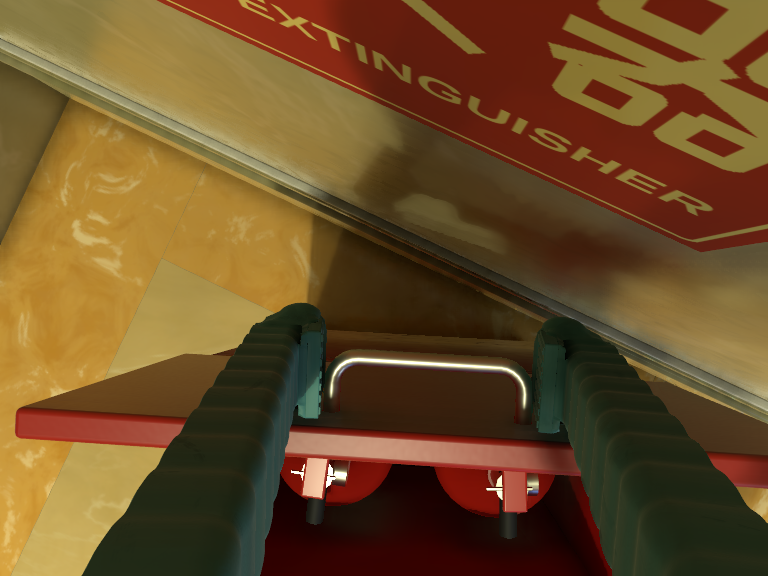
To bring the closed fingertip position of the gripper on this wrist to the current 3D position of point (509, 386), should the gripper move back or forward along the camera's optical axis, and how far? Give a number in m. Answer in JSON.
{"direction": "forward", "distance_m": 0.104}

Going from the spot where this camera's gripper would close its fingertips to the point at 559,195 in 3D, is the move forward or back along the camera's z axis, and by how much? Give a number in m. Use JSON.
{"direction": "back", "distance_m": 0.036}

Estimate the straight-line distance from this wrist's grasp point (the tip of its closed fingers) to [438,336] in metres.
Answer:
0.66

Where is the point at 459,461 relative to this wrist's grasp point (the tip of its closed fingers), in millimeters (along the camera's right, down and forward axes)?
(11, 37, -33)

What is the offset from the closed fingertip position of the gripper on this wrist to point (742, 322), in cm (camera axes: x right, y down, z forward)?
(17.0, -1.7, 4.3)

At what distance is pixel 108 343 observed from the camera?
3.377 feet

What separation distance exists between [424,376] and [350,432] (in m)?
0.16

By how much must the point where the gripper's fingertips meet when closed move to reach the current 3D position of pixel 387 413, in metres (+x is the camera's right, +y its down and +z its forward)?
(-0.019, 0.024, 0.005)

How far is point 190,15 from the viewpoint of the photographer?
9.65 inches

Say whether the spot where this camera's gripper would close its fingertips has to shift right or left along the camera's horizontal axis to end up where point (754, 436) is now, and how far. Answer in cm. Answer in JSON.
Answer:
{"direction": "right", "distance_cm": 15.1}

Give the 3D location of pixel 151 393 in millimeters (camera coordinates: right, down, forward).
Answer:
(-116, 53, 322)

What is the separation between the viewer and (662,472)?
5.46 inches

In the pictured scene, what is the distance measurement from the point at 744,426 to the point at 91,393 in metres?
0.32

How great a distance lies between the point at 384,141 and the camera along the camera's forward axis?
319 mm

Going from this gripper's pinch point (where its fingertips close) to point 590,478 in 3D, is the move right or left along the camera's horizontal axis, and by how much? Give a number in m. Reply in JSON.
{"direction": "right", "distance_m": 0.041}

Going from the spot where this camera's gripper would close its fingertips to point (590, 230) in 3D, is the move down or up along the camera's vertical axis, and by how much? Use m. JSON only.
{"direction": "up", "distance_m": 0.062}

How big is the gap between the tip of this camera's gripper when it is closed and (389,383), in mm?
95

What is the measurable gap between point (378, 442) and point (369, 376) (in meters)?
0.15

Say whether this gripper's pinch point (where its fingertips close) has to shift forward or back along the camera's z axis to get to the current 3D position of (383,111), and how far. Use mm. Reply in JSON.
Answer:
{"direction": "back", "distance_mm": 36}

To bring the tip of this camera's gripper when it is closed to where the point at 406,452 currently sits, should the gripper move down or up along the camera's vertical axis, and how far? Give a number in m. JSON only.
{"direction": "down", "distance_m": 0.034}
